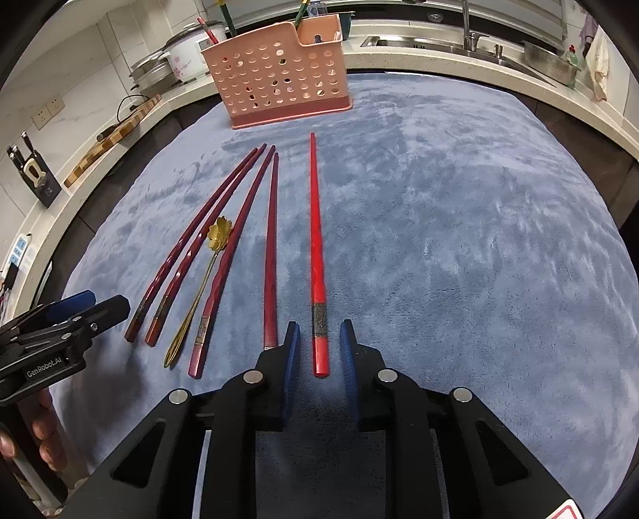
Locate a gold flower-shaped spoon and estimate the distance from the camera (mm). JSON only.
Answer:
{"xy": [219, 234], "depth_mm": 177}

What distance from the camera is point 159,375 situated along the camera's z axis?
5.09 inches

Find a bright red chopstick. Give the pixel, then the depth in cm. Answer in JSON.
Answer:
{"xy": [317, 239], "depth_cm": 16.2}

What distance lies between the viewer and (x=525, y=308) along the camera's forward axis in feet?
0.352

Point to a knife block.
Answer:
[36,175]

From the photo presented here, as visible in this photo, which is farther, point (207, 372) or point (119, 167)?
point (119, 167)

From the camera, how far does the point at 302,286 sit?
148mm

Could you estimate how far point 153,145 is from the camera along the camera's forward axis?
0.525m

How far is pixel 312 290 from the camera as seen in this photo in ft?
0.471

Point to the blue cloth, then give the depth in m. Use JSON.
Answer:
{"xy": [459, 239], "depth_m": 0.142}

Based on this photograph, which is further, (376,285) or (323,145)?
(323,145)

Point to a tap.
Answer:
[467, 40]

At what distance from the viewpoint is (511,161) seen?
0.170 m

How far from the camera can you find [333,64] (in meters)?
0.228

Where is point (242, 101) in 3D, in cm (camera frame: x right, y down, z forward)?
(-11.2, -23.7, 28.0)

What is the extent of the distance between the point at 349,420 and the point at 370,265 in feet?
0.288

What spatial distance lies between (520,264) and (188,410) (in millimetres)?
187

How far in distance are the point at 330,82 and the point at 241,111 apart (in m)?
0.135

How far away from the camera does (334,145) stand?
0.738 ft

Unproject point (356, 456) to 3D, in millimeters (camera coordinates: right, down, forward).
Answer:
(16, 89, 91)

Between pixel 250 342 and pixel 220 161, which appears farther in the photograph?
pixel 220 161

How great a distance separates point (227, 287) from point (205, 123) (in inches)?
15.75
